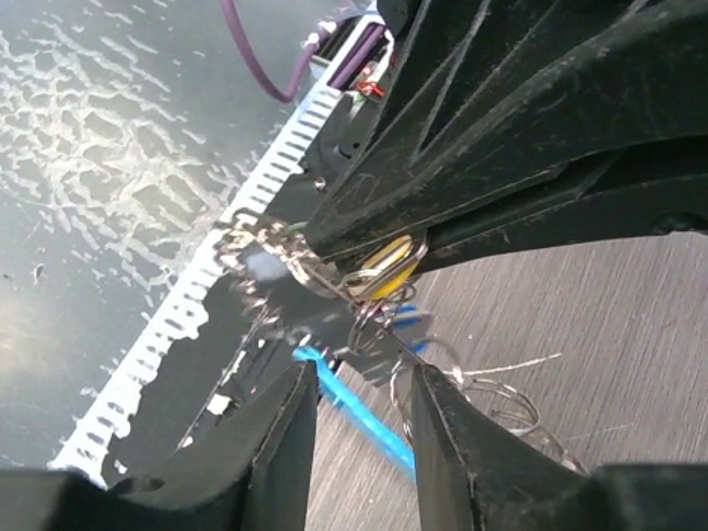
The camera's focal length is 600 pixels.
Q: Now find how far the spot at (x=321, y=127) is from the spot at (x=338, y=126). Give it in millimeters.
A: Roughly 13 mm.
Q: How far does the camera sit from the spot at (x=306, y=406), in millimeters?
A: Roughly 122 mm.
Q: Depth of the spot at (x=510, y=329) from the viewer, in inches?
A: Roughly 15.7 in.
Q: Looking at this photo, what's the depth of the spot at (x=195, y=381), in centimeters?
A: Roughly 39.0 cm.
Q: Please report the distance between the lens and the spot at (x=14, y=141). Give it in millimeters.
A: Roughly 483 mm.
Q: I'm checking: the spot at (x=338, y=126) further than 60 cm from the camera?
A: No.
